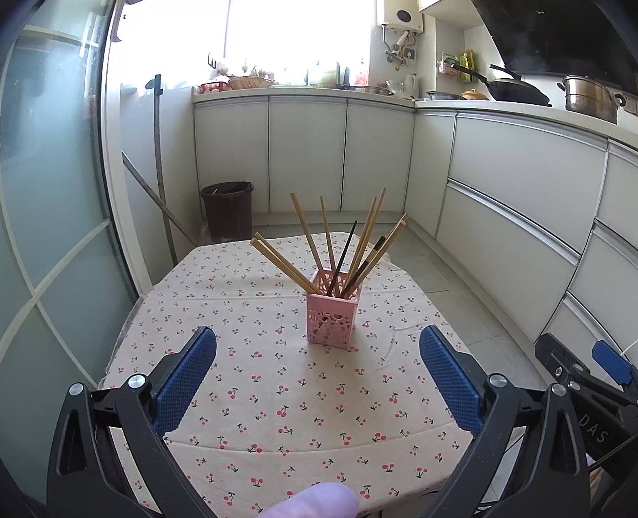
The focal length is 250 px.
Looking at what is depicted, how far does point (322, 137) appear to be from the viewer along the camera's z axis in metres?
1.213

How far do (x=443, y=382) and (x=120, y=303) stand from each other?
58.9 cm

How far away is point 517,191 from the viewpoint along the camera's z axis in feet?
2.023

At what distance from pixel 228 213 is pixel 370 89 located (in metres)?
1.107

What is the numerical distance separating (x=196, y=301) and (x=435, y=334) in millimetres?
477

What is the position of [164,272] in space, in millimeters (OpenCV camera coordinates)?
(-592, 53, 834)

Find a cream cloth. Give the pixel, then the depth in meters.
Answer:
(279, 401), 0.298 meters

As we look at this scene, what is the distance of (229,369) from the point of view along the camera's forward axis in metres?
0.336

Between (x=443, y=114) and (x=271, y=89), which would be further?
(x=271, y=89)

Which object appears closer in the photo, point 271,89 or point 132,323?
point 132,323

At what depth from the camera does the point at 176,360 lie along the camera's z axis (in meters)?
0.077

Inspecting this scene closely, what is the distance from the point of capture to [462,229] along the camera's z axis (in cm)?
95.0

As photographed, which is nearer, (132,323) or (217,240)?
(132,323)

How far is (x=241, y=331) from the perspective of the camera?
408 mm

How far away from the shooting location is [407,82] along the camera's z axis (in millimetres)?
1428

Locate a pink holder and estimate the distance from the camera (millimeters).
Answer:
[330,319], 361 millimeters

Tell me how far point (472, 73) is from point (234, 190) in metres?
1.305

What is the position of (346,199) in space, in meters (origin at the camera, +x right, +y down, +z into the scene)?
(0.160, -0.341, 1.421)

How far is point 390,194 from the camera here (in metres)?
1.435
